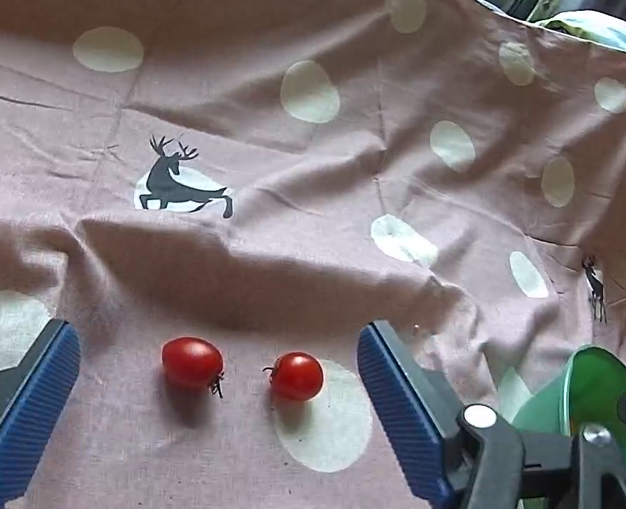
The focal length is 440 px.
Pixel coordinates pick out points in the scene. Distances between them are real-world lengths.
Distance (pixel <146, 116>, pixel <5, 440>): 30 cm.
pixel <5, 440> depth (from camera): 6 cm.
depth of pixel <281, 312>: 26 cm.
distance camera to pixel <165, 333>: 22 cm.
